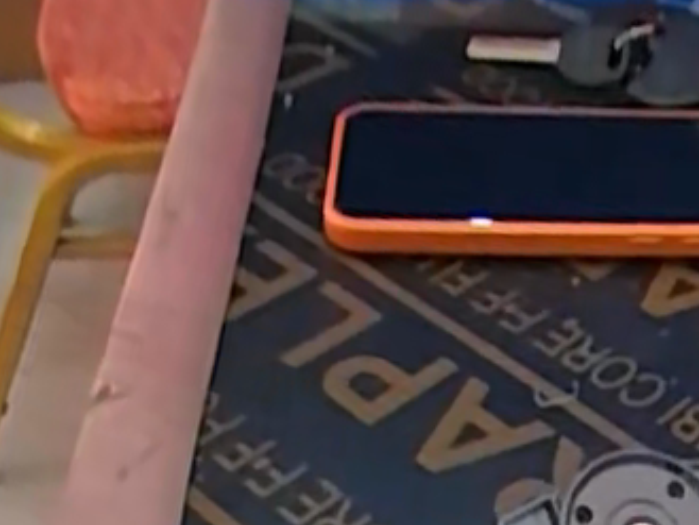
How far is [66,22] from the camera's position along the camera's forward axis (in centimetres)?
131.1

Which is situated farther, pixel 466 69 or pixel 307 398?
pixel 466 69

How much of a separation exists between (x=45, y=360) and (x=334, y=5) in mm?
781

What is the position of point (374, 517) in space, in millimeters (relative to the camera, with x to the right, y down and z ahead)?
(6, 66, 336)

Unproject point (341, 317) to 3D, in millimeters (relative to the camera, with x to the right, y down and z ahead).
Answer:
(-2, 17, 405)

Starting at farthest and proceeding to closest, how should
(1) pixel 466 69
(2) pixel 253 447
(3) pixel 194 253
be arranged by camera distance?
1. (1) pixel 466 69
2. (3) pixel 194 253
3. (2) pixel 253 447

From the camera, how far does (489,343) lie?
395 mm

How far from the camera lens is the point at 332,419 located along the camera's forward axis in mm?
369

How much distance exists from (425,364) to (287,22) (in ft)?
0.743

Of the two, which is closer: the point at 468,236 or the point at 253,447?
the point at 253,447

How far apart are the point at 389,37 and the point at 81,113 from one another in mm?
680

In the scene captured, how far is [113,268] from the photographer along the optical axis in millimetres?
1188

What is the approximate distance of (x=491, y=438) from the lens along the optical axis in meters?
0.362

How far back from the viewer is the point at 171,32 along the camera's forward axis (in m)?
1.209

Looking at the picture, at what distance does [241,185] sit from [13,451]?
98.3 cm

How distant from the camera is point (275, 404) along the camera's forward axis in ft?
1.222

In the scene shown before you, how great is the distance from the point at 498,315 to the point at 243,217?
100 millimetres

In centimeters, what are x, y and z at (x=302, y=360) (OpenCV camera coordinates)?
(-1.3, 2.9, 38.9)

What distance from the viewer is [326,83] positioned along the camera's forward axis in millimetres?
524

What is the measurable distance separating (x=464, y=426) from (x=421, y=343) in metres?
0.039

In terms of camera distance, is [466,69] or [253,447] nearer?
[253,447]

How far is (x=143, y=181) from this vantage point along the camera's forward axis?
1122mm

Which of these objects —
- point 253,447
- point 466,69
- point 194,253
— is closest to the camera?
point 253,447
